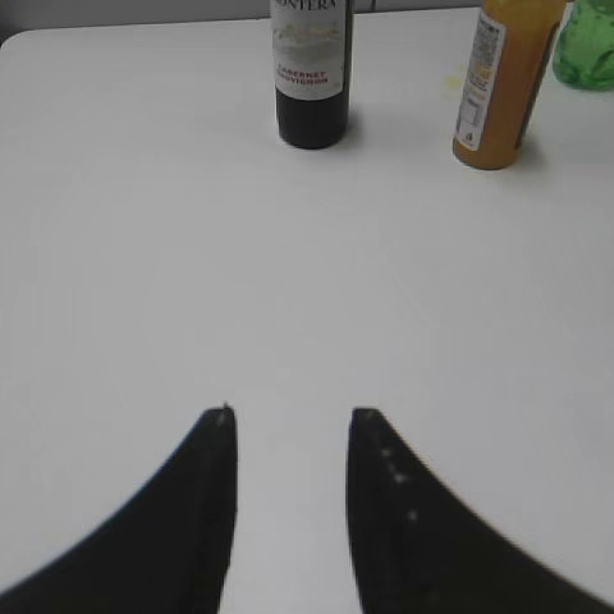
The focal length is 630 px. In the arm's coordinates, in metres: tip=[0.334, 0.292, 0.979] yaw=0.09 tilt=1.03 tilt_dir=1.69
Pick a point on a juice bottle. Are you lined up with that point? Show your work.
Juice bottle: pixel (503, 79)
Going straight down, the gripper lands: below the image
Offset right in the image ≈ 0.143 m
Offset up in the image ≈ 0.336 m
Image right, in the arm's axes = (cos(yaw), sin(yaw)) = (cos(0.09), sin(0.09)) = (0.996, 0.090)
Image up, in the arm's axes = (-sin(yaw), cos(yaw)) = (-0.090, 0.996)
Move = offset right * image right + offset up * image up = 0.143 * (0.996, 0.090) + 0.336 * (-0.090, 0.996) = (0.112, 0.348) m
Goal = tip + move = (0.334, 0.292) + (0.112, 0.348) = (0.446, 0.640) m
Distance to move = sqrt(0.112^2 + 0.348^2) = 0.366 m
Lined up (within 0.02 m)? 0.366 >= 0.02, so no
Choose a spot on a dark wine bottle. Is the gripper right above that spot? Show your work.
Dark wine bottle: pixel (312, 70)
Going straight down, the gripper lands: below the image
Offset right in the image ≈ 0.012 m
Offset up in the image ≈ 0.361 m
Image right, in the arm's axes = (cos(yaw), sin(yaw)) = (cos(0.09), sin(0.09)) = (0.996, 0.090)
Image up, in the arm's axes = (-sin(yaw), cos(yaw)) = (-0.090, 0.996)
Move = offset right * image right + offset up * image up = 0.012 * (0.996, 0.090) + 0.361 * (-0.090, 0.996) = (-0.021, 0.361) m
Goal = tip + move = (0.334, 0.292) + (-0.021, 0.361) = (0.313, 0.653) m
Distance to move = sqrt((-0.021)^2 + 0.361^2) = 0.362 m
Lined up (within 0.02 m)? 0.362 >= 0.02, so no
